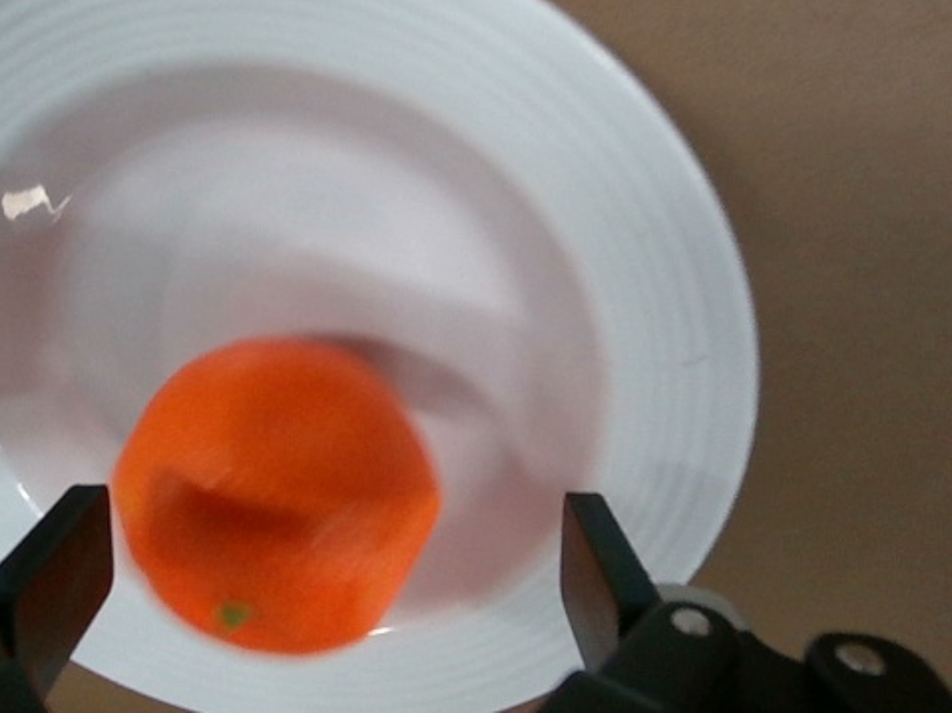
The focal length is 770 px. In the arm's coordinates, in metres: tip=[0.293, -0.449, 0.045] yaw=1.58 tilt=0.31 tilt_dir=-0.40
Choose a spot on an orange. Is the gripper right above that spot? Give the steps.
Orange: at (277, 492)
Spot straight below the gripper: (338, 535)
Offset right in the image: about -0.010 m
Offset up in the image: about 0.018 m
Image right, in the arm's axes = (cos(yaw), sin(yaw)) = (cos(1.58), sin(1.58)) = (-0.009, 1.000)
Image up, in the arm's axes = (-sin(yaw), cos(yaw)) = (-1.000, -0.009)
Move = offset right * image right + offset up * image up = -0.010 * (-0.009, 1.000) + 0.018 * (-1.000, -0.009) = (-0.018, -0.010) m
New position = tip + move = (0.293, -0.449) + (-0.018, -0.010) = (0.275, -0.459) m
Length of the move = sqrt((-0.018)^2 + (-0.010)^2) = 0.021 m
Lined up (within 0.02 m)? 0.021 >= 0.02, so no
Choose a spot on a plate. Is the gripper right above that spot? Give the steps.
Plate: at (620, 237)
Spot straight below the gripper: (338, 535)
Offset right in the image: about 0.056 m
Offset up in the image: about 0.061 m
Image right, in the arm's axes = (cos(yaw), sin(yaw)) = (cos(1.58), sin(1.58)) = (-0.009, 1.000)
Image up, in the arm's axes = (-sin(yaw), cos(yaw)) = (-1.000, -0.009)
Move = offset right * image right + offset up * image up = 0.056 * (-0.009, 1.000) + 0.061 * (-1.000, -0.009) = (-0.062, 0.055) m
New position = tip + move = (0.293, -0.449) + (-0.062, 0.055) = (0.231, -0.394) m
Length of the move = sqrt((-0.062)^2 + 0.055^2) = 0.083 m
Lined up (within 0.02 m)? 0.083 >= 0.02, so no
